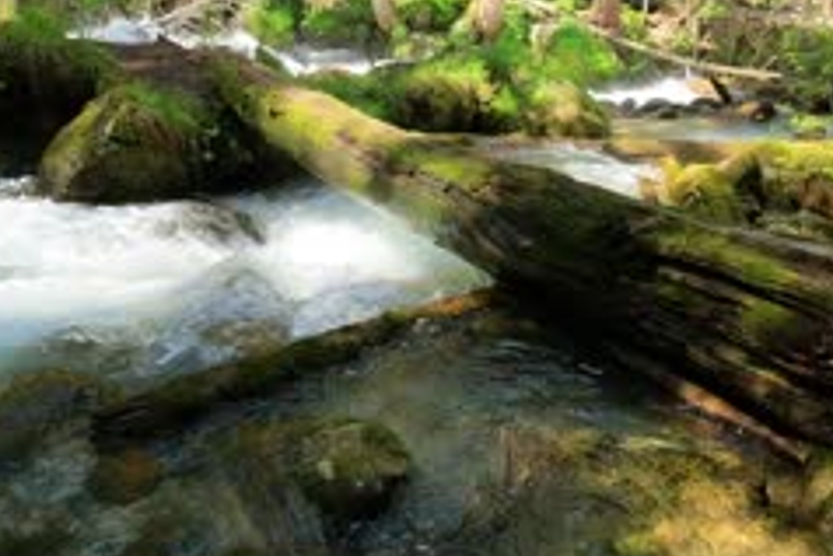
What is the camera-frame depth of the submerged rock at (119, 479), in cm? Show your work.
Opposite edges: (86, 475), (162, 475)
Actual span across the view ≈ 34.5 cm
Span in pixels = 162 − 86 = 76 px
Focal length ≈ 950 px
Depth = focal length × actual span ÷ span in pixels = 950 × 34.5 ÷ 76 = 431.2 cm
